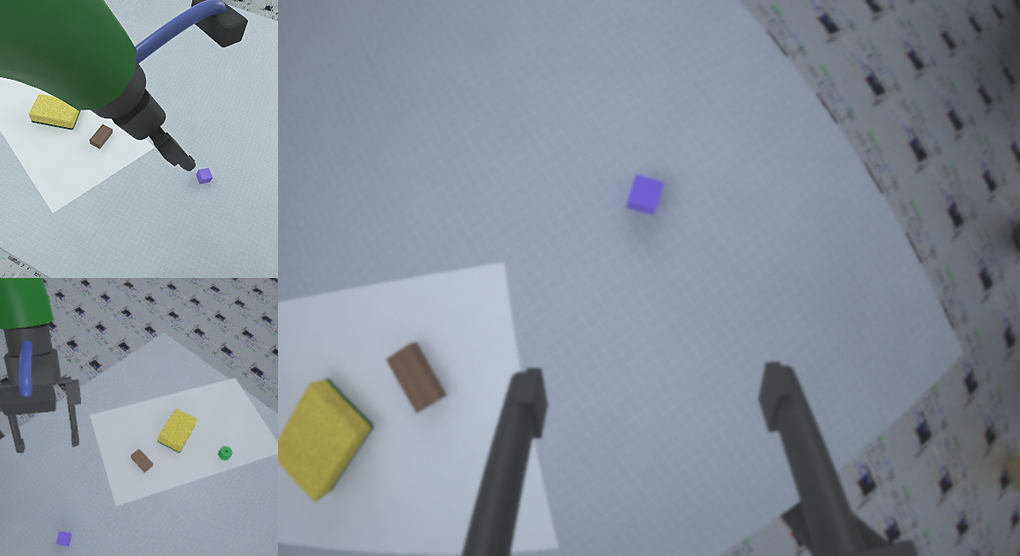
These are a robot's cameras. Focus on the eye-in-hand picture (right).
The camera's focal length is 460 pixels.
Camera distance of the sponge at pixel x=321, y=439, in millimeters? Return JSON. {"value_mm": 300}
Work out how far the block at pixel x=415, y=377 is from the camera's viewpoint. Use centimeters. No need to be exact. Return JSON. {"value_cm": 33}
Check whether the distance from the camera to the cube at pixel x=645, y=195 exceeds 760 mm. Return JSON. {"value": false}
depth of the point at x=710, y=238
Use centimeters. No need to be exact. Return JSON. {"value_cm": 37}
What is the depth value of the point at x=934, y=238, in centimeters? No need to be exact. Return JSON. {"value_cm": 141}
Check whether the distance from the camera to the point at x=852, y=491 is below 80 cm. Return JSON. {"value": false}
